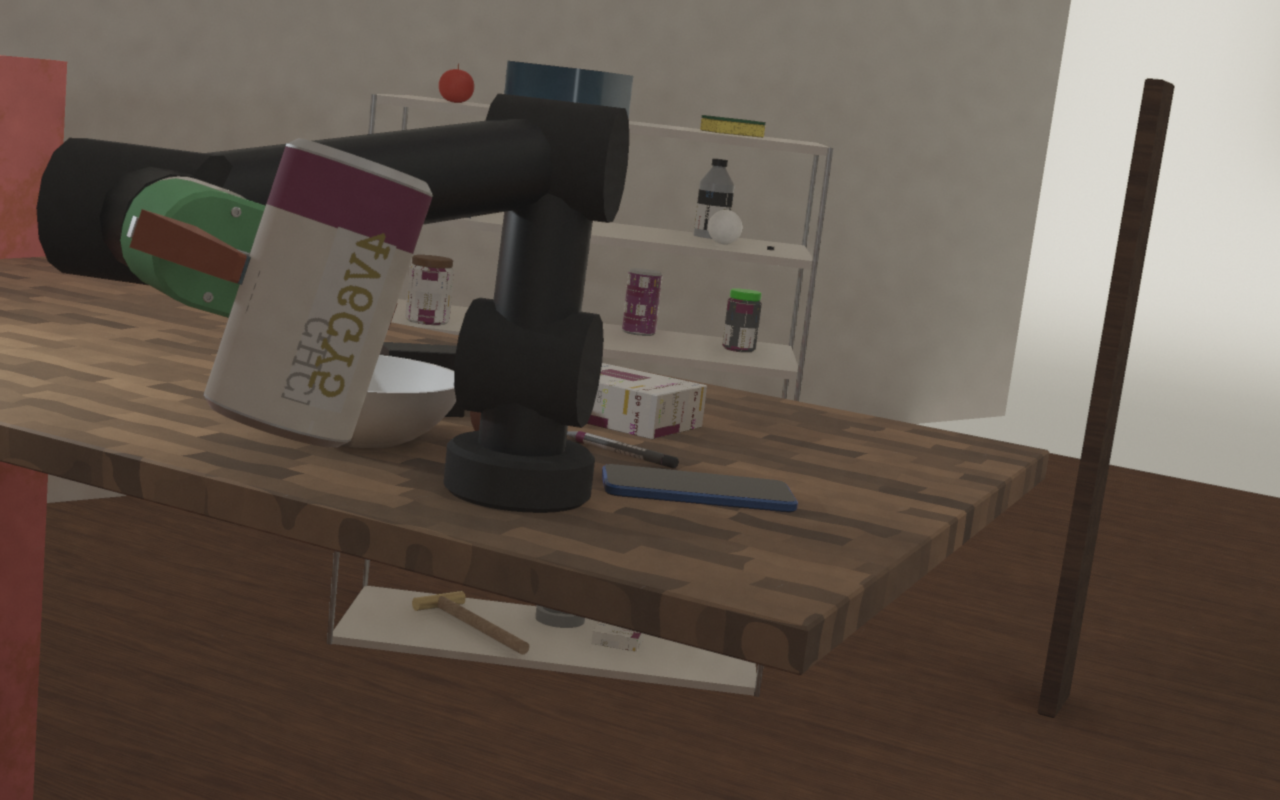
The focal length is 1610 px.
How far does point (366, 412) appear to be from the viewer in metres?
1.18

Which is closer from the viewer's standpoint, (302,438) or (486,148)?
(302,438)

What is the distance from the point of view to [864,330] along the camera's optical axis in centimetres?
555.5

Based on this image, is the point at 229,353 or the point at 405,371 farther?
the point at 405,371

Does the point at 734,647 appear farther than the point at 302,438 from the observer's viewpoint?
Yes

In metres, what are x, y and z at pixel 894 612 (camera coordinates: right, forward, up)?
(0.567, 3.590, -0.473)

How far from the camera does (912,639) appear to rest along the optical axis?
3417 millimetres

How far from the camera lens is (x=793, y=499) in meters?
1.19

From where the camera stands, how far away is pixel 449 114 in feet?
13.76

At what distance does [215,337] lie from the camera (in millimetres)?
1616

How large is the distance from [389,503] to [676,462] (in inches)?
10.96

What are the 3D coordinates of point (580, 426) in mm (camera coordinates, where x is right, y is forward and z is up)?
(-41, 1115, -18)

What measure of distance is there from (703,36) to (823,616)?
398.1 cm

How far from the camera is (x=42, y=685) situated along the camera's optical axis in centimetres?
265.9

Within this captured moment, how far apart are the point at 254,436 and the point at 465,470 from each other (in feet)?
0.70

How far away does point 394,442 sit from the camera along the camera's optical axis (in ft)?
4.02

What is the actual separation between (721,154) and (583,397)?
3875mm

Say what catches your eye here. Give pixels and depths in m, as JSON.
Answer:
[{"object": "can", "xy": [317, 295], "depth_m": 0.672}]
